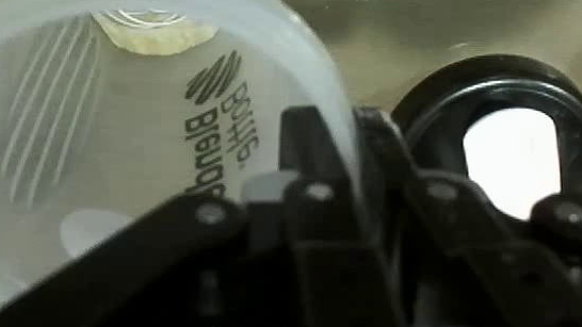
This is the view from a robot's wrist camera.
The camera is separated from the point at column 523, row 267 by 10.7cm.
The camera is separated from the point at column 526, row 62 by 35.0cm.
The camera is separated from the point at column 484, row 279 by 10.5cm.
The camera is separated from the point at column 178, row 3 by 14.1cm.
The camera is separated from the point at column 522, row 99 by 33.9cm.
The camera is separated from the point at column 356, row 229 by 12.2cm.
